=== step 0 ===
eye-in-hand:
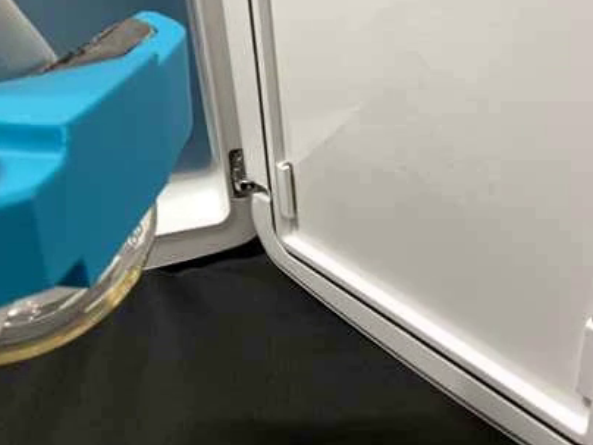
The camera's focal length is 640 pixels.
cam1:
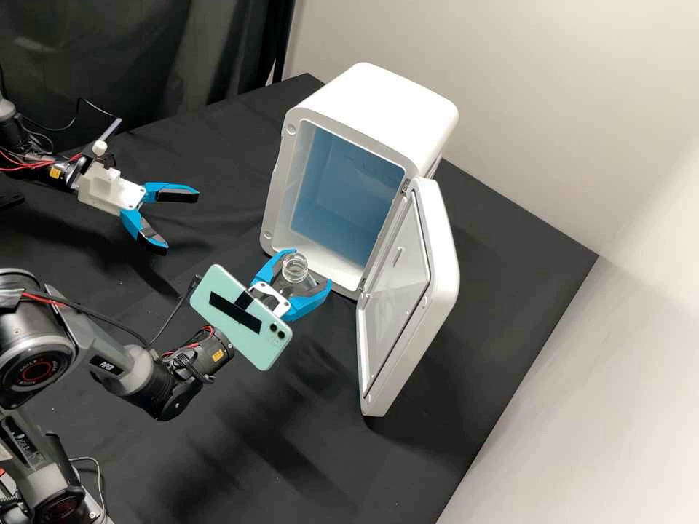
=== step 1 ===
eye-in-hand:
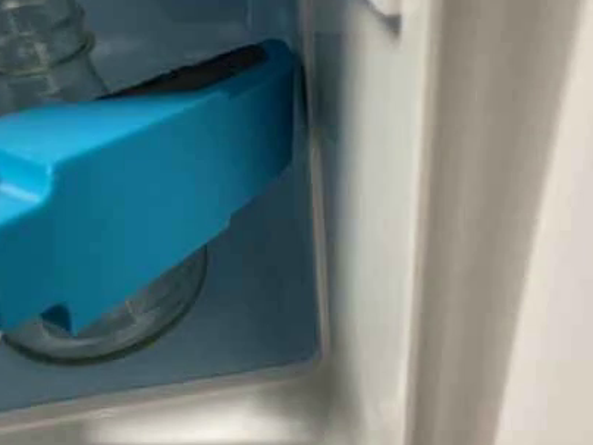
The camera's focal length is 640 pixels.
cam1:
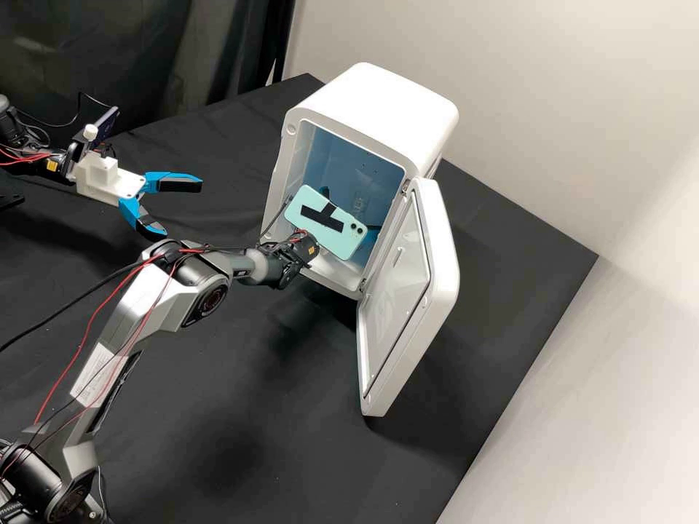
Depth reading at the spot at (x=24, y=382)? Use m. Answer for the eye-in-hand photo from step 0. 0.357
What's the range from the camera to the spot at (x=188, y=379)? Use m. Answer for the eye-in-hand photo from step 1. 0.223
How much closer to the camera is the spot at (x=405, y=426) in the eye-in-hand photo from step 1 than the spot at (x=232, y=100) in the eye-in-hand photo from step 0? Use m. 0.255
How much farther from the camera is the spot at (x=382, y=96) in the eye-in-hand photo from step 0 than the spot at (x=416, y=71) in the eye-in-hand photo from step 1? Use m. 0.197
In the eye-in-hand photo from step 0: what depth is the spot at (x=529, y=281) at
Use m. 0.250
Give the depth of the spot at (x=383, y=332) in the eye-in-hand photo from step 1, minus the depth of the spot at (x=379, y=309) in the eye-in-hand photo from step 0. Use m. -0.206
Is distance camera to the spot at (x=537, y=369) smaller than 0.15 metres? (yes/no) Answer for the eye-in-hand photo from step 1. Yes.
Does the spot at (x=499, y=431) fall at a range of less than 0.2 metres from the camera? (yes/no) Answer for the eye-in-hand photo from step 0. No.
